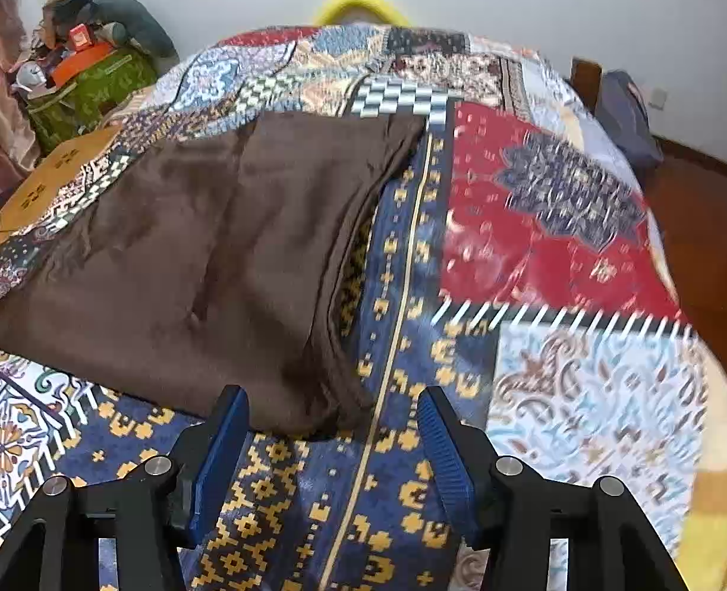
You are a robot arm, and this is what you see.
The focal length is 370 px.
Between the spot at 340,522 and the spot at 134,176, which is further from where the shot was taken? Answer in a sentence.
Between the spot at 134,176 and the spot at 340,522, the object deeper in the scene is the spot at 134,176.
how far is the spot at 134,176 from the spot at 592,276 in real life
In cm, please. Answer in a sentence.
The spot at 592,276 and the spot at 134,176 are 37.6 cm apart.
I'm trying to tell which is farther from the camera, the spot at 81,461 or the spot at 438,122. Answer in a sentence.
In terms of distance to the camera, between the spot at 81,461 and the spot at 438,122 the larger belongs to the spot at 438,122.
